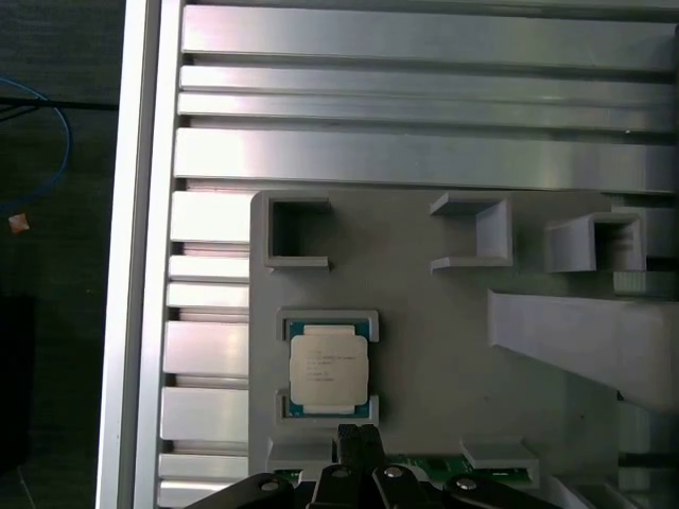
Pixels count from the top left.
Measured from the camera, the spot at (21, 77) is 1.156 m away.
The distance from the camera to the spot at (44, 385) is 1.110 m.
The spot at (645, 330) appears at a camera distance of 0.113 m.
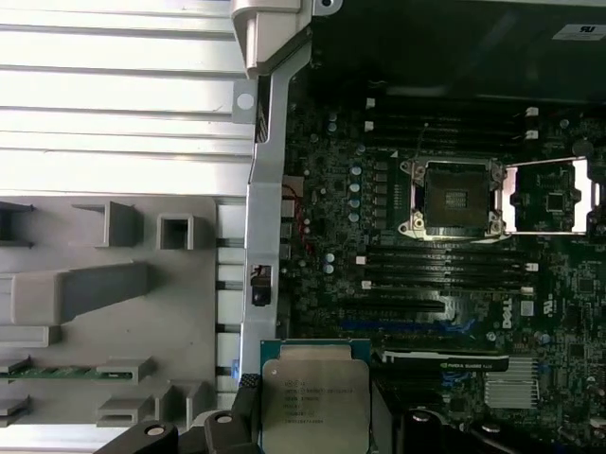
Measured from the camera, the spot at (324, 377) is 0.141 m away.
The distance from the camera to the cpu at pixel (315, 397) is 0.141 m.
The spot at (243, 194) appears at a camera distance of 0.351 m.
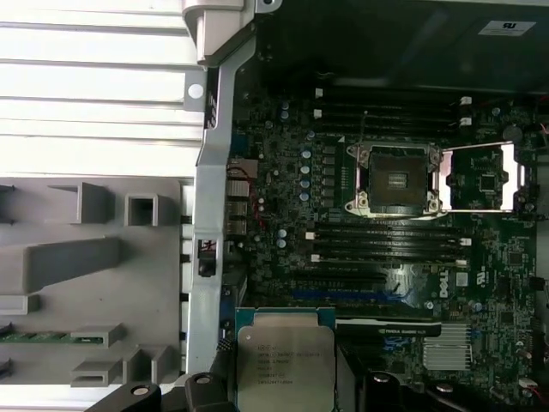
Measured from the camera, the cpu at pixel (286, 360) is 0.141 m away.
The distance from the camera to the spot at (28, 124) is 0.351 m.
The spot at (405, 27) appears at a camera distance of 0.236 m.
